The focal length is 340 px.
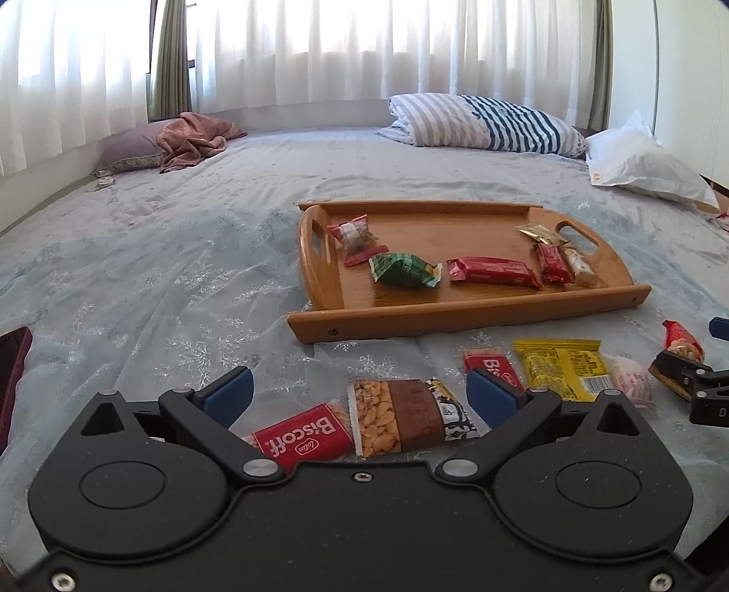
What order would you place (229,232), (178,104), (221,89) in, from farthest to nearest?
1. (221,89)
2. (178,104)
3. (229,232)

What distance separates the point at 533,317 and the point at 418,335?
0.345 feet

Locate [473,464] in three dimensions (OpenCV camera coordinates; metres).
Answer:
(0.023, 0.037, 0.061)

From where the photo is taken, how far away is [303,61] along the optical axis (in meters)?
1.362

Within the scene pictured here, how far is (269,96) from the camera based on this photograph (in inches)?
56.71

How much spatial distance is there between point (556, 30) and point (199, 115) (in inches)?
73.92

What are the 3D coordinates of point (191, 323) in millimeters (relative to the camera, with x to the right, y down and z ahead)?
(-143, 30, 256)

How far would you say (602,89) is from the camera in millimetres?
1328

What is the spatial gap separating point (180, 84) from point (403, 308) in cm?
164.4

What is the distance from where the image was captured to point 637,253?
1.245 ft

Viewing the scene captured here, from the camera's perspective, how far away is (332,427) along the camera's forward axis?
6.86 inches

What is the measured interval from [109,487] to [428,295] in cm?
27.4

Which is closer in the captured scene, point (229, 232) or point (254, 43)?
point (229, 232)

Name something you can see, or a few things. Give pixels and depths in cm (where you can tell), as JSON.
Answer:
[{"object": "white pillow", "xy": [646, 168]}, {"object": "striped pillow", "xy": [492, 122], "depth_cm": 116.7}, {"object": "crumpled pink blanket", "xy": [191, 141], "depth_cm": 92.9}, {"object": "wide bed", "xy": [182, 254], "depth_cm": 34.7}]

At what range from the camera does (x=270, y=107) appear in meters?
1.474

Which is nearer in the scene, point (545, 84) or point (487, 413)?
point (487, 413)

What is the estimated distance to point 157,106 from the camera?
1174 millimetres

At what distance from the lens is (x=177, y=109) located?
4.164 feet
